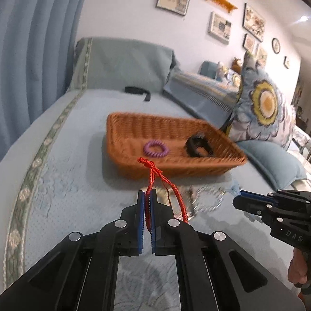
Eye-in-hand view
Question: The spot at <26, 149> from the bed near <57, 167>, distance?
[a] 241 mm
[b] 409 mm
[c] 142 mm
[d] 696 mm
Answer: [c]

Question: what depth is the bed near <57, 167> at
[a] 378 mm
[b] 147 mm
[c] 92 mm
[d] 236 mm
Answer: [d]

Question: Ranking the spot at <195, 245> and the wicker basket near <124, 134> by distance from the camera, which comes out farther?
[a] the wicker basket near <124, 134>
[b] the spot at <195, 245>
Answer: [a]

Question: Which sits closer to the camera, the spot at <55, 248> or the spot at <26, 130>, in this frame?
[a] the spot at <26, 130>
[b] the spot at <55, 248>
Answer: [b]

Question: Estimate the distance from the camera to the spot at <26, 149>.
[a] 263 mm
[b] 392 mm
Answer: [a]

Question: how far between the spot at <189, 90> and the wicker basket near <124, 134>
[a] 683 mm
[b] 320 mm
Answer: [a]

